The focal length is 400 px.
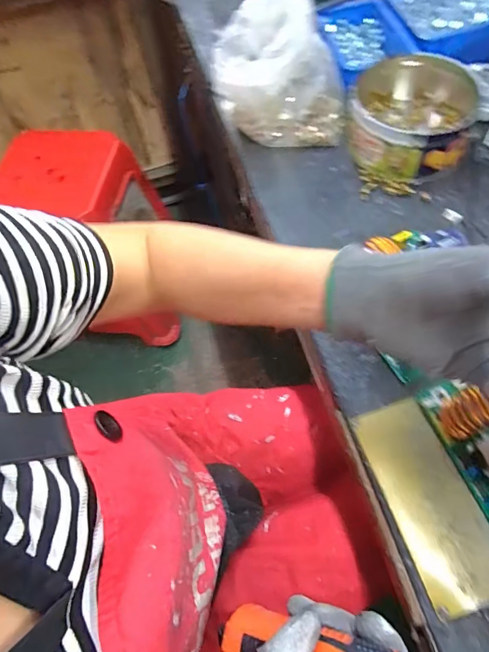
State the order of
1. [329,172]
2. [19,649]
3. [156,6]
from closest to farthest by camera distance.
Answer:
[19,649] < [329,172] < [156,6]

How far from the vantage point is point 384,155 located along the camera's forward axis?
0.488 m

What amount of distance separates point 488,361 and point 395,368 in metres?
0.151

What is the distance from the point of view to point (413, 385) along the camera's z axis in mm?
362

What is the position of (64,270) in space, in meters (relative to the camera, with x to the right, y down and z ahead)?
(-0.112, -0.031, 0.269)

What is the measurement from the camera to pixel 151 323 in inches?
50.91

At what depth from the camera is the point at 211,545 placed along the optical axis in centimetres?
32.8

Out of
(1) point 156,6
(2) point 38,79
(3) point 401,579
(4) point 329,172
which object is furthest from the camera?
(2) point 38,79

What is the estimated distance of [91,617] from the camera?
20.6cm

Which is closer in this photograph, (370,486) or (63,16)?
(370,486)

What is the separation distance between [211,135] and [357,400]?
1309 mm

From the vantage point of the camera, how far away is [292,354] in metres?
1.240

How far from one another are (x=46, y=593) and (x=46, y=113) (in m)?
1.507

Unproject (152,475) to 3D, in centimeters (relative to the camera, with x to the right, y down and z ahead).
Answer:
(-6.3, 10.7, 27.2)

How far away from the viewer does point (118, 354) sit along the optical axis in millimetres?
1304

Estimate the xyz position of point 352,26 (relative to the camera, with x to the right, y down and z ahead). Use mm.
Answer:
(160, -422, 622)

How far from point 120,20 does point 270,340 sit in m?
0.937

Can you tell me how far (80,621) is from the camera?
0.669 ft

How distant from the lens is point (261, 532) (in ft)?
1.452

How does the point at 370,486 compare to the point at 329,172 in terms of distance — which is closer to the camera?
the point at 370,486

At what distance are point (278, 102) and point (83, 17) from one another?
3.192ft

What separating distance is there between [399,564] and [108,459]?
0.810 ft
